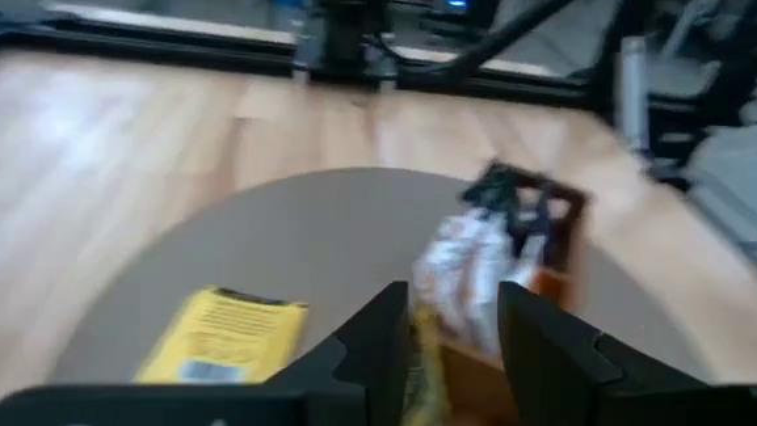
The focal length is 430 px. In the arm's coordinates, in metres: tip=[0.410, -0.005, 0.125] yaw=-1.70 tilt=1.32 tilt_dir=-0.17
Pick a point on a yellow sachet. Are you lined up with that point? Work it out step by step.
Yellow sachet: pixel (227, 341)
Spot straight below the gripper: below the image
Gap right in the image ≈ -0.096 m
Gap up in the image ≈ 0.075 m
Image right, in the arm's axes = (cos(yaw), sin(yaw)) = (cos(-1.70), sin(-1.70)) = (-0.129, -0.992)
Image up, in the arm's axes = (-sin(yaw), cos(yaw)) = (0.992, -0.129)
Move = gap right × image right + gap up × image up = -0.096 × (-0.129, -0.992) + 0.075 × (0.992, -0.129) = (0.087, 0.086) m
Target = tip + move = (0.410, -0.005) + (0.087, 0.086) = (0.497, 0.081) m
Length of the move = √(0.087² + 0.086²) = 0.122 m
Lined up (within 0.02 m)? 0.122 ≥ 0.02, so no
